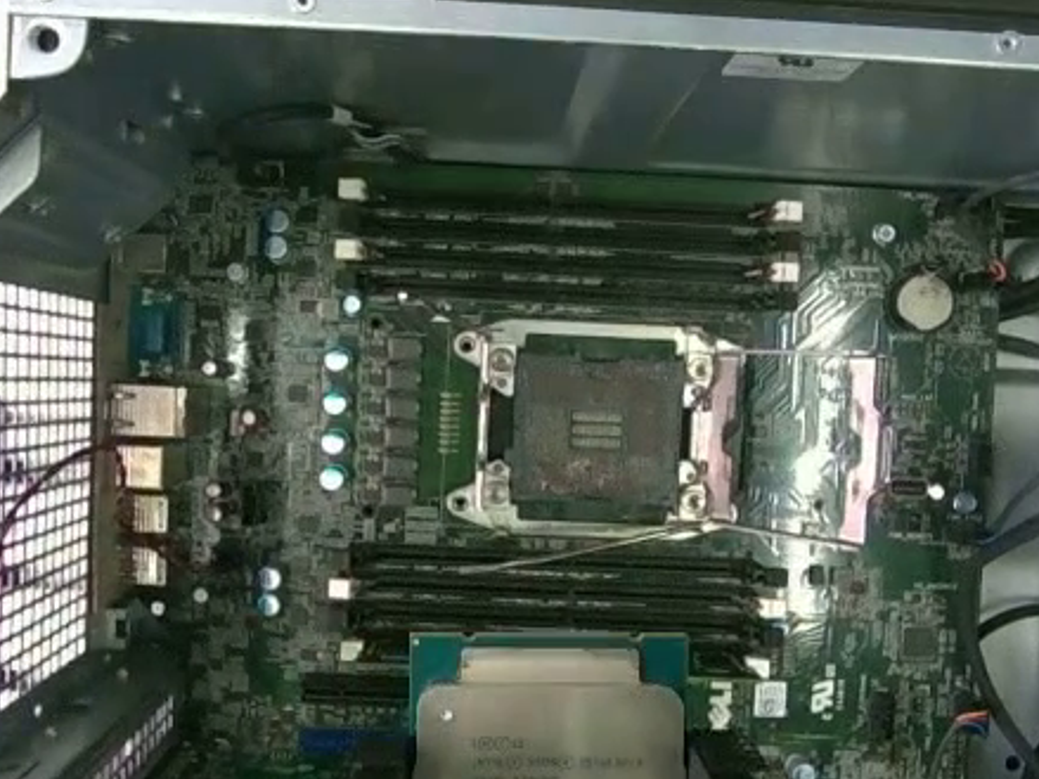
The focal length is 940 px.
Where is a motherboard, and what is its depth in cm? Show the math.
Pixel: (429, 396)
Endpoints: (129, 500), (976, 520)
Span in the image = √((976 - 129)² + (520 - 500)²) = 847 px
True span ≈ 29.9 cm
Distance from the camera = focal length × true span / span in the image = 940 × 29.9 / 847 = 33.2 cm
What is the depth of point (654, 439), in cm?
33.2
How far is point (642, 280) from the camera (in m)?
0.332
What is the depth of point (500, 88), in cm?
25.1
